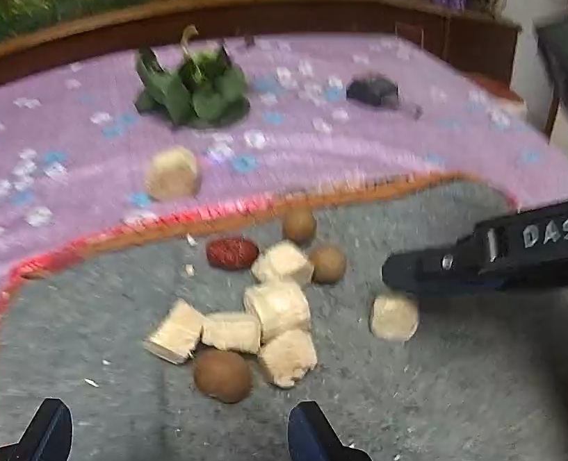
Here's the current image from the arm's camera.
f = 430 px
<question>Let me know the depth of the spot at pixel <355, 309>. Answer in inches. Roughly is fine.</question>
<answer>9 in</answer>
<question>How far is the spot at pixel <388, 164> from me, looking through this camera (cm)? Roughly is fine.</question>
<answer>37 cm</answer>
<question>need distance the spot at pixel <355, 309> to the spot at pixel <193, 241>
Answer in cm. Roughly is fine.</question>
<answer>11 cm</answer>
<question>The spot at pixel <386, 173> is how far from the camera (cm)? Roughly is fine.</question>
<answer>36 cm</answer>
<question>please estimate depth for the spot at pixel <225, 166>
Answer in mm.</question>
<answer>355 mm</answer>
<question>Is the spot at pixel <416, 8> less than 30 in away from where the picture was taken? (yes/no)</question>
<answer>no</answer>
